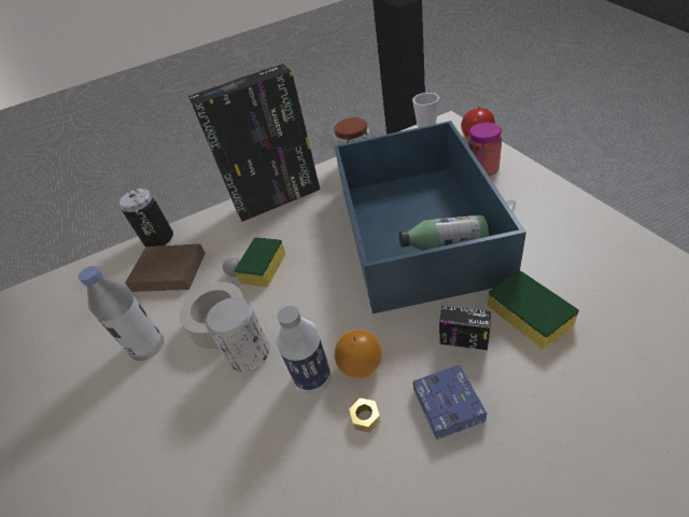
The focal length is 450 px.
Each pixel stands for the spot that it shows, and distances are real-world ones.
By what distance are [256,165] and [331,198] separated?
0.187 meters

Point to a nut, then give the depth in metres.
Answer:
[365, 423], 0.627 metres

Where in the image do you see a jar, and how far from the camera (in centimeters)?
[487, 145], 95.1 centimeters

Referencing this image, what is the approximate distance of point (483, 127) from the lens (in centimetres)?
96.9

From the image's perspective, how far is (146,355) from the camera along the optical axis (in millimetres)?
790

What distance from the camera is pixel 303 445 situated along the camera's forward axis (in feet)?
2.101

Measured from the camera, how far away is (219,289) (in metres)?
0.823

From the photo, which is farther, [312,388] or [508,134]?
[508,134]

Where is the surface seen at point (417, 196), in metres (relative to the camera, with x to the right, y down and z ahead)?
(0.161, -0.137, 0.996)

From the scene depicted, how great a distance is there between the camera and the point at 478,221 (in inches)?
31.94

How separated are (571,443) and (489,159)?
0.598 m

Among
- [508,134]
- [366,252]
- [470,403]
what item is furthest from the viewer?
[508,134]

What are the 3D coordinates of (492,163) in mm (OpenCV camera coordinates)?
(324, -208, 981)

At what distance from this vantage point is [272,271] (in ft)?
2.903

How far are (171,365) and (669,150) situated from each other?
261.5 centimetres

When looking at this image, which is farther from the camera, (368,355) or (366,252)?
(366,252)

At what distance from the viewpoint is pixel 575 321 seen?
2.295 ft

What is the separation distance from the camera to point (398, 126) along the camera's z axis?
7.769 ft

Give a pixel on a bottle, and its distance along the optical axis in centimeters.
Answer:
(303, 351), 61.7 centimeters

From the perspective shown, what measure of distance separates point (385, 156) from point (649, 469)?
0.723 meters

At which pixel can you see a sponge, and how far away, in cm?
(261,262), 86.9 cm
